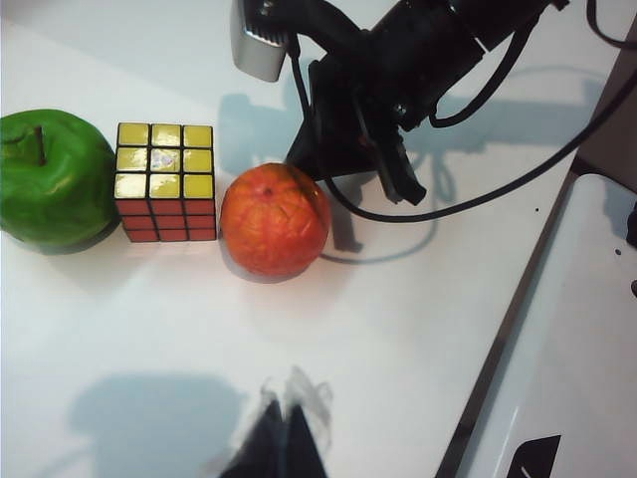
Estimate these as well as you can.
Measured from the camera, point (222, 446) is 0.270 m away.
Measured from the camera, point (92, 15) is 0.391 m away.
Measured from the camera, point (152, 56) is 0.386 m away.
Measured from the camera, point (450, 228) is 0.372 m away.
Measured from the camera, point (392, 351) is 0.316 m away.
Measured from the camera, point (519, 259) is 0.372 m away.
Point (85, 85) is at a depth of 0.359 m.
